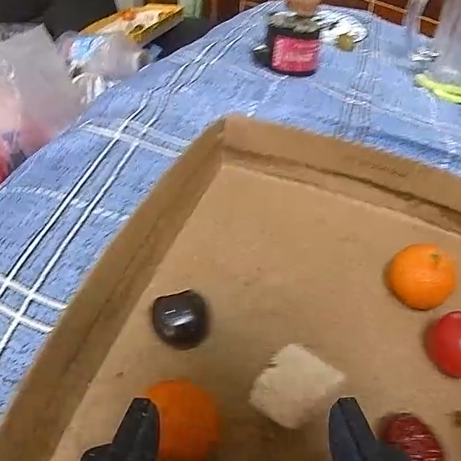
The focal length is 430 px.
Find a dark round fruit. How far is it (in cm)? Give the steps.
Location: (178, 314)
Endpoints: (153, 328), (208, 313)
Span in the image = √((208 − 153)² + (328 − 313)²) = 57 px
True span ≈ 2.4 cm
Distance from the camera = focal length × true span / span in the image = 430 × 2.4 / 57 = 18.1 cm
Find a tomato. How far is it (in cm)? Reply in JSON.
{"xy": [455, 340], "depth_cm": 18.1}
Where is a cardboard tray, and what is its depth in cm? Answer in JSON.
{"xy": [283, 226], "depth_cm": 25.1}
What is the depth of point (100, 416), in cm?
17.2
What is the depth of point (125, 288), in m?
0.198
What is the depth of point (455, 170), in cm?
30.5
